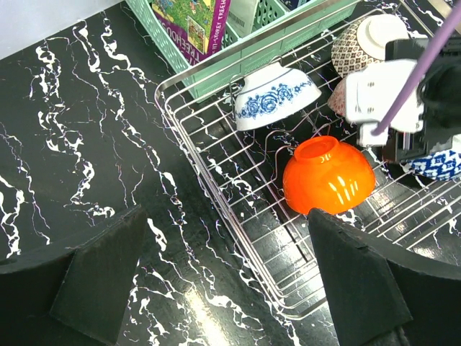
- required lateral move for the blue dotted bowl at (441, 164): right
- remaining fingertip advance to the blue dotted bowl at (441, 164) (meters): 0.164
